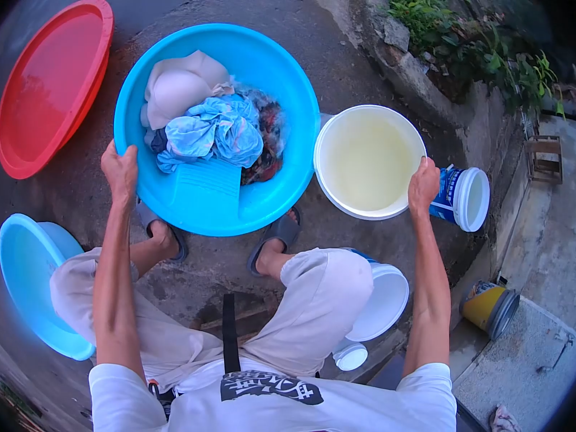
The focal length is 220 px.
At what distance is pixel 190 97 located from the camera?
39.5 cm

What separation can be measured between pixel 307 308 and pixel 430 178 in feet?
1.16

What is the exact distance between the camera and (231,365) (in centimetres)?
35.0

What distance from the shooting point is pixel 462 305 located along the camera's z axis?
3.514 feet

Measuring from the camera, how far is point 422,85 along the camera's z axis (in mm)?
601

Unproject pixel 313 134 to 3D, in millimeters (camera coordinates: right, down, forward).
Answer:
(68, -212, 546)

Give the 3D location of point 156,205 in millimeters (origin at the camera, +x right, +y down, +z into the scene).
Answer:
(-243, -20, 356)

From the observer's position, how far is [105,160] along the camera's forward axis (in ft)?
0.88

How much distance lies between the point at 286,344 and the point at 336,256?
202mm

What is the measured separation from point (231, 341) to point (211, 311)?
35.4 centimetres

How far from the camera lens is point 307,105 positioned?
537 millimetres

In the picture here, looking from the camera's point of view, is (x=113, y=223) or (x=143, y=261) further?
(x=143, y=261)

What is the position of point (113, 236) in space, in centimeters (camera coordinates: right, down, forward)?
(-26.5, 3.1, 25.8)

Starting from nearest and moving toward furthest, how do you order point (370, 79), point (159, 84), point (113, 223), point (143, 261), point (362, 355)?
1. point (113, 223)
2. point (159, 84)
3. point (143, 261)
4. point (370, 79)
5. point (362, 355)

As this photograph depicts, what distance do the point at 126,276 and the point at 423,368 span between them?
454mm

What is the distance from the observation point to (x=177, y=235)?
61.5 cm

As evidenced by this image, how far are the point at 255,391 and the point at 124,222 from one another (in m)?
0.31

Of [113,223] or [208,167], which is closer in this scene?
[113,223]

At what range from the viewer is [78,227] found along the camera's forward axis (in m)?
0.50

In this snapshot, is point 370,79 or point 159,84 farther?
point 370,79

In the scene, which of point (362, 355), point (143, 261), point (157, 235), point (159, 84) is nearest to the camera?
point (159, 84)

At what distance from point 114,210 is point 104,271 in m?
0.10

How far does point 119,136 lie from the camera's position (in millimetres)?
288
